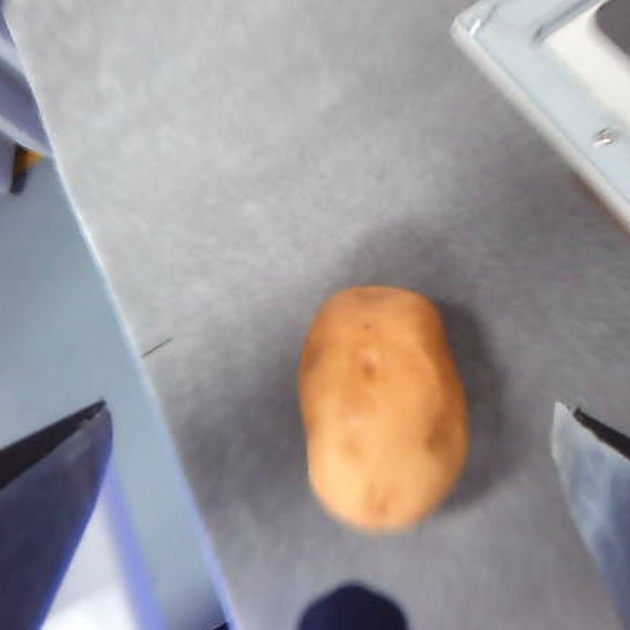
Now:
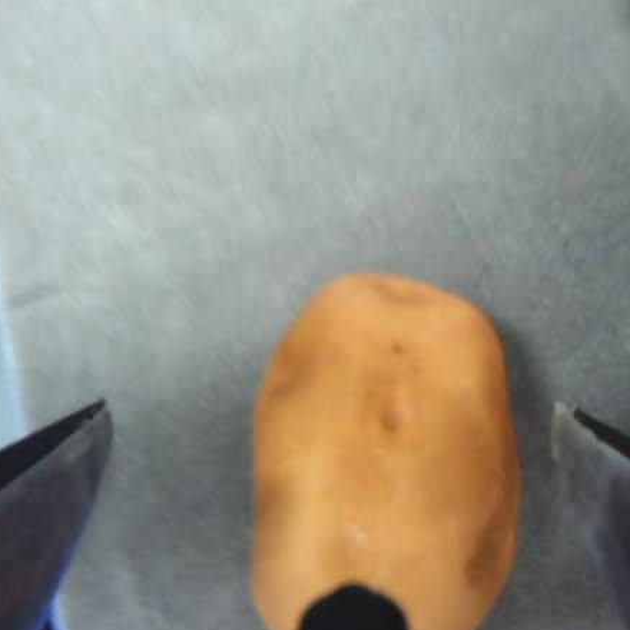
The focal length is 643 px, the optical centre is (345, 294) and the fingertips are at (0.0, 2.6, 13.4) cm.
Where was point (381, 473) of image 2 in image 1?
[367, 397]
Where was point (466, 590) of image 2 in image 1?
[429, 457]
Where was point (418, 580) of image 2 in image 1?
[399, 454]
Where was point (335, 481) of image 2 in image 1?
[342, 407]
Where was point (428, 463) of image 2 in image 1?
[393, 386]
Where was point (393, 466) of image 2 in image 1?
[373, 392]
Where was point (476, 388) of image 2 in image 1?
[416, 340]
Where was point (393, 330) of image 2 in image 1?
[364, 316]
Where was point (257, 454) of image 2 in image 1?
[301, 407]
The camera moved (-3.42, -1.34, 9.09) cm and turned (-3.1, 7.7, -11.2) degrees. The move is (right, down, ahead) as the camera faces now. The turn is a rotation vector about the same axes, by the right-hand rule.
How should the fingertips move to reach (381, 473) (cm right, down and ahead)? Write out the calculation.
Same point in image 1: (367, 397)
Lens distortion: small
Without the rotation = (367, 397) rotated by (3.1, -7.7, 11.2) degrees = (264, 356)
Shift in x = 264 - 381 = -117 px
Pixels from centre = 264 - 345 = -81 px
Depth = (focal length * move right - pixels from centre * move ahead) / shift = (643 * (-3.42) - (-81) * 9.09) / (-117) = (-2199.06 - (-736.29)) / (-117) = -1462.77 / (-117) = 12.5 cm
Right of the camera = (x - centre x) * depth / focal length = (381 - 345) * 12.5 / 643 = 0.7 cm
Down from the camera = (y - centre y) * depth / focal length = (473 - 294) * 12.5 / 643 = 3.5 cm
Offset = (right, down, depth) - fingertips = (0.7, 3.5, 12.5) - (0.0, 2.6, 13.4) = (0.7, 0.9, -0.9) cm
Is that point where the fingertips would close? yes
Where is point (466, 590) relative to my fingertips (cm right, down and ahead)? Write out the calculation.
Same point in image 1: (429, 457)
Lens distortion: small
Without the rotation = (429, 457) rotated by (3.1, -7.7, 11.2) degrees = (313, 424)
Shift in y = 424 - 590 = -166 px
Pixels from centre = 424 - 294 = 130 px
Depth = (focal length * move down - pixels from centre * move ahead) / shift = (643 * (-1.34) - 130 * 9.09) / (-166) = (-861.62 - 1181.7) / (-166) = -2043.32 / (-166) = 12.3 cm
Right of the camera = (x - centre x) * depth / focal length = (466 - 345) * 12.3 / 643 = 2.3 cm
Down from the camera = (y - centre y) * depth / focal length = (590 - 294) * 12.3 / 643 = 5.7 cm
Offset = (right, down, depth) - fingertips = (2.3, 5.7, 12.3) - (0.0, 2.6, 13.4) = (2.3, 3.1, -1.1) cm
Is that point where the fingertips would close? no
